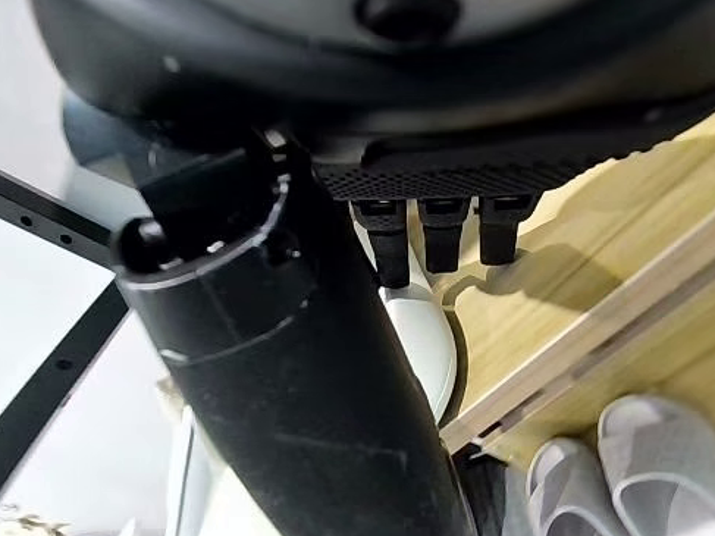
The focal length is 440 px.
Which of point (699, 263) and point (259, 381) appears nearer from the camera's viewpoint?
point (259, 381)

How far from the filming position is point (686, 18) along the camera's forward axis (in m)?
0.042

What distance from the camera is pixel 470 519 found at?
0.102 metres

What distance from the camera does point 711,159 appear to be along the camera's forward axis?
0.135 meters

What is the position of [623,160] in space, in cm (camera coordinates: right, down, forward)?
(10.1, -4.1, 16.8)

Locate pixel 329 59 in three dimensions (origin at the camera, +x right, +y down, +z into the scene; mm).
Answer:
(-3, -21, 48)

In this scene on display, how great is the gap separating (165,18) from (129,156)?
19 millimetres

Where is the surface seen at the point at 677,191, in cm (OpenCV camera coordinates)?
(10.4, -2.5, 14.1)

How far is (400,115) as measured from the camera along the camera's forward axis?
2.04 inches

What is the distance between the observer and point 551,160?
6.3 cm

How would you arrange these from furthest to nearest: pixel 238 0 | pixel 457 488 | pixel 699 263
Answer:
1. pixel 699 263
2. pixel 457 488
3. pixel 238 0

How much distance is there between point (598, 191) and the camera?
0.173 m

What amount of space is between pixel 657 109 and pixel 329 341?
0.163 feet

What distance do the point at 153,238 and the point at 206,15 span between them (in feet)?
0.091

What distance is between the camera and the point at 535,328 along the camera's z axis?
0.554 feet

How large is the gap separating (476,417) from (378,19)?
0.170 m

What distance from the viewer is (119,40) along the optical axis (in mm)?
50

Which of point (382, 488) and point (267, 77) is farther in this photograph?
point (382, 488)

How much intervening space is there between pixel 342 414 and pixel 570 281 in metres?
0.130

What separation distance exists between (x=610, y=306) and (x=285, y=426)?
0.127 m

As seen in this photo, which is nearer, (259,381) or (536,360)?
(259,381)

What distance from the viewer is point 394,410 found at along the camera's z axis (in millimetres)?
72

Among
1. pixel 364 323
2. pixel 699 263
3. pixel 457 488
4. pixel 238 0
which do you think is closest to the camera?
pixel 238 0
